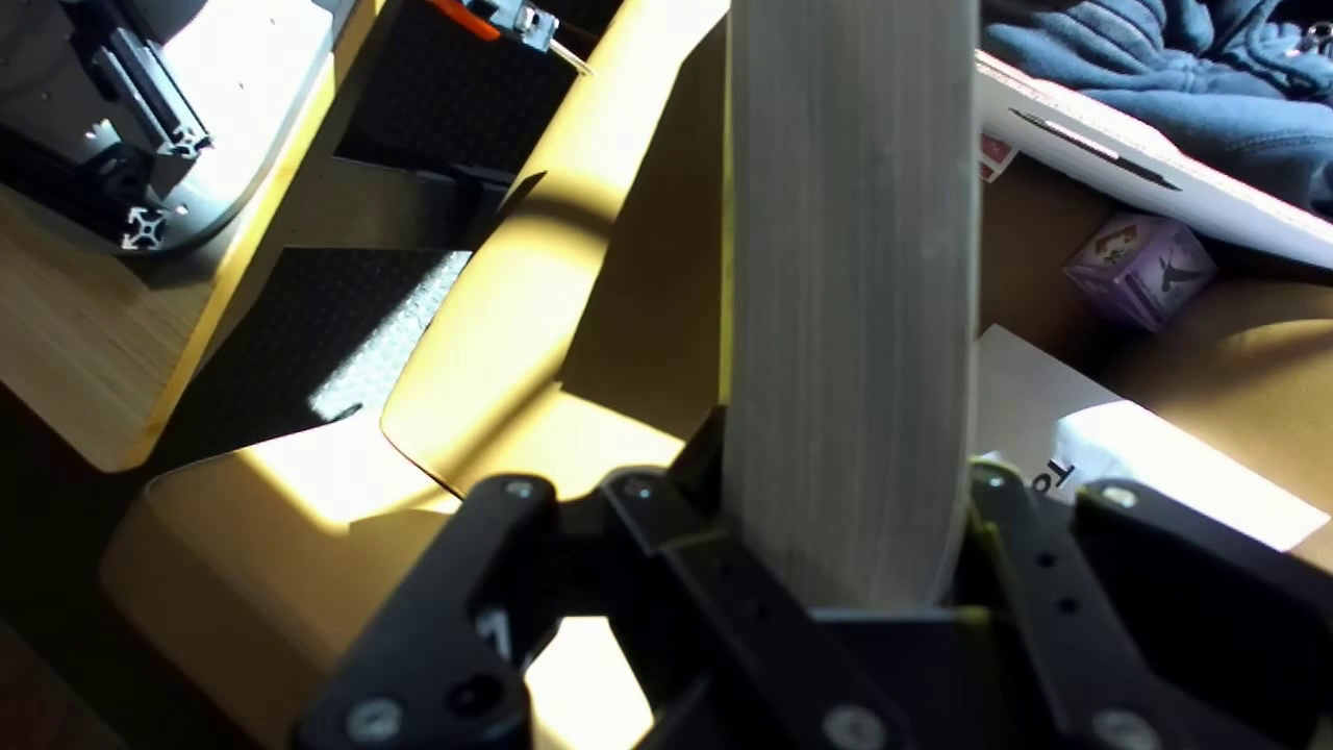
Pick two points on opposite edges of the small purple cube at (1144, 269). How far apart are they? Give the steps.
True span: about 8.2 cm
Endpoints: (1102, 228), (1181, 306)
Apparent span = sqrt((1181 - 1102)^2 + (306 - 228)^2) = 111 px
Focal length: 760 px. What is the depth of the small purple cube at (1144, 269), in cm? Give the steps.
Depth = focal length * true span / apparent span = 760 * 8.2 / 111 = 56.1 cm
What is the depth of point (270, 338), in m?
1.378
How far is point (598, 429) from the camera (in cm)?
70.3
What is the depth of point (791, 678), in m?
0.075
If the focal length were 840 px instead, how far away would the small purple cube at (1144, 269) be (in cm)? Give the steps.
Depth = focal length * true span / apparent span = 840 * 8.2 / 111 = 62.1 cm
